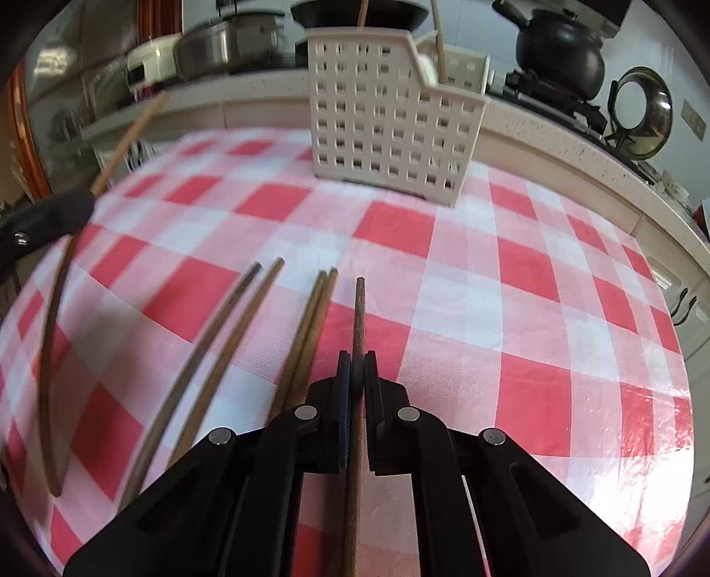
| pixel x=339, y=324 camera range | 14.9 centimetres |
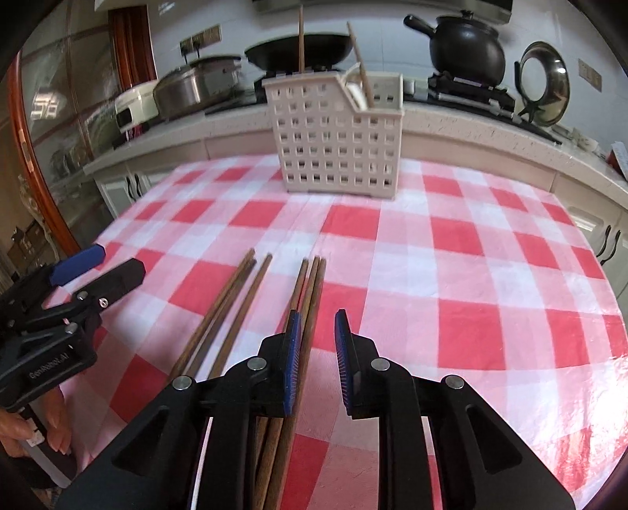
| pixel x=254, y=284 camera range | 19.7 centimetres |
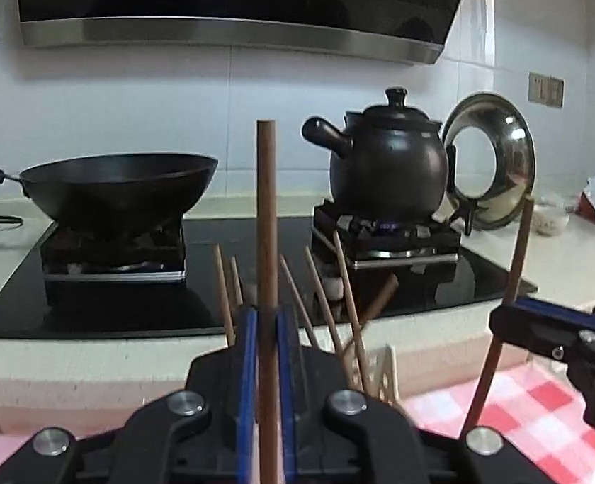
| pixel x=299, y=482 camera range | 6.8 centimetres |
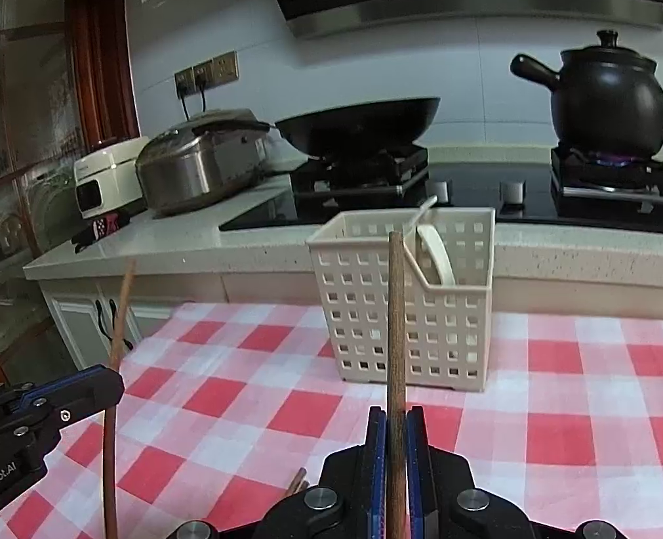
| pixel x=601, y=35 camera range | 47.8 centimetres |
